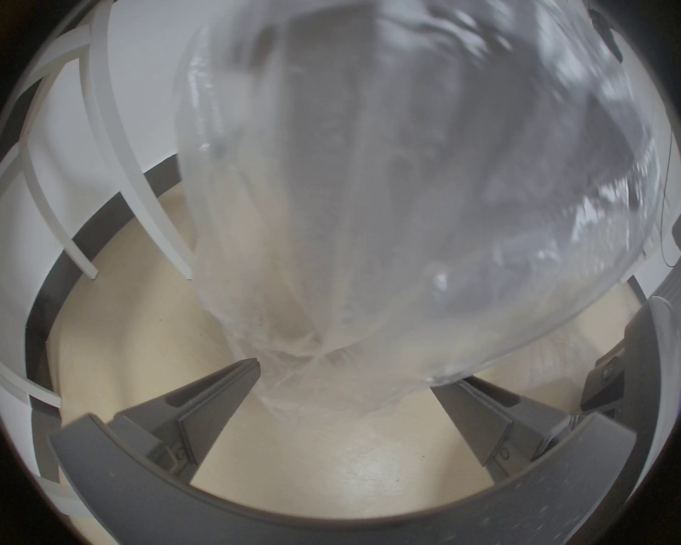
> depth from camera for point <194, 248>
Options: 335 millimeters | 677 millimeters
335 millimeters
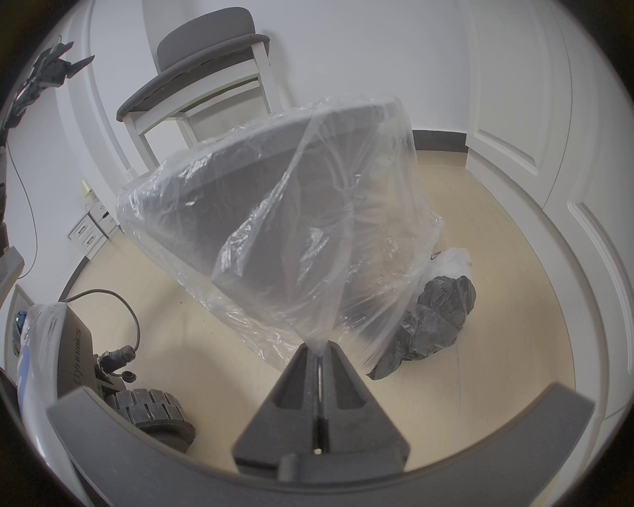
> depth from camera for point <412, 372>
Options: 170 millimeters | 83 millimeters
170 millimeters
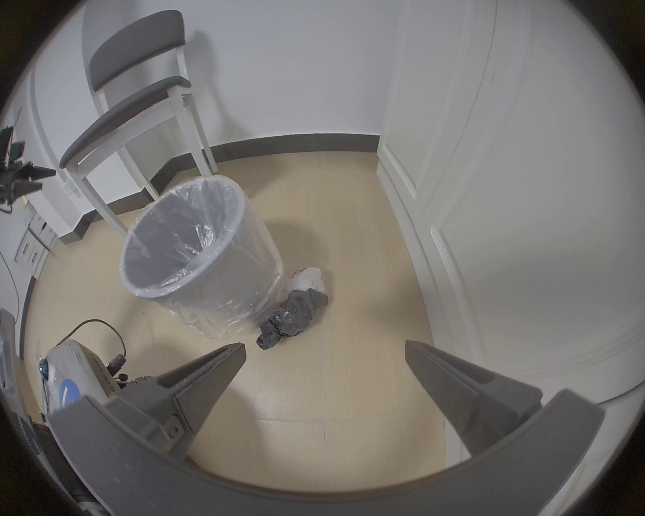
> depth from camera for point <374, 405>
Options: 401 millimeters | 281 millimeters
281 millimeters
